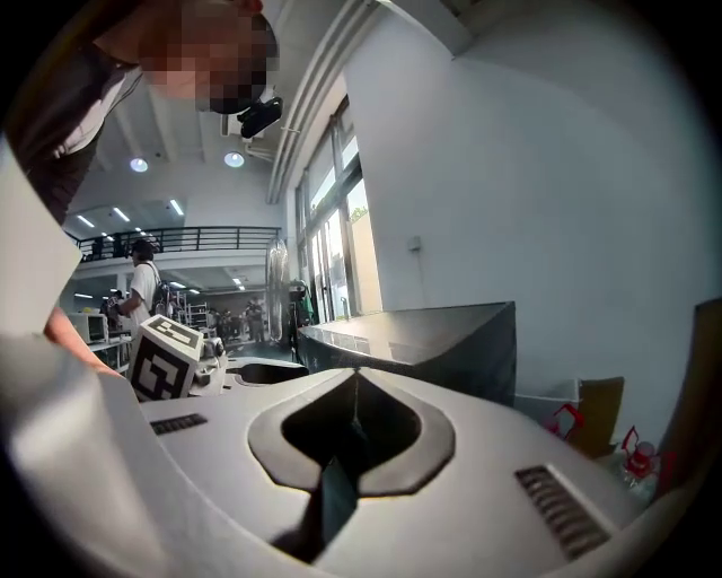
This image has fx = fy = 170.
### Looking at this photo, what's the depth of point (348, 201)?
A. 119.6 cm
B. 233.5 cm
B

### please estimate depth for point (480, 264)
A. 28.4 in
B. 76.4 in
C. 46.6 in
A

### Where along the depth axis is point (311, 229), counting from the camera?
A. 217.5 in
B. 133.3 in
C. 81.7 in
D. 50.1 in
B

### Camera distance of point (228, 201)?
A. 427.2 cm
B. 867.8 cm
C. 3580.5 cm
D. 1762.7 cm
A

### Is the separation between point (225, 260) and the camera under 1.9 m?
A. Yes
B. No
B

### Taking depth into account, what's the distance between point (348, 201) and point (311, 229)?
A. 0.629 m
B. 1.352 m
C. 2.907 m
B

